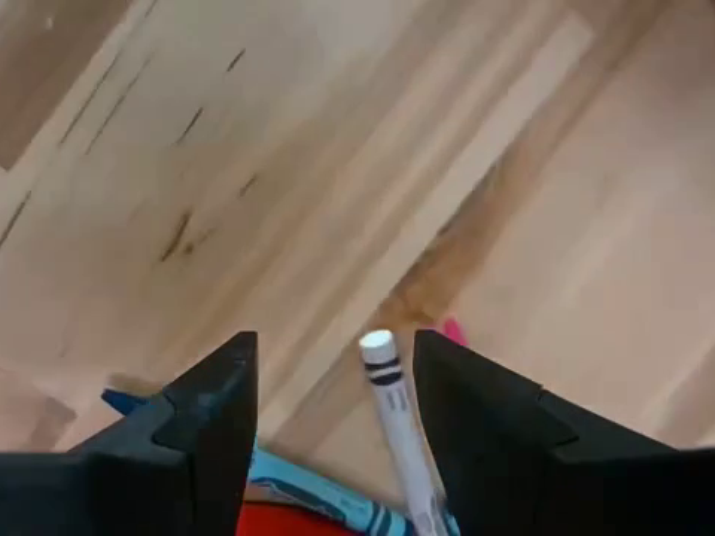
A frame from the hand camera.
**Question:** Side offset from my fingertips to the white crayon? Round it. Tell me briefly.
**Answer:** Looks like 0.01 m to the right.

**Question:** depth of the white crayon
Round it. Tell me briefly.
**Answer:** Estimated at 0.13 m.

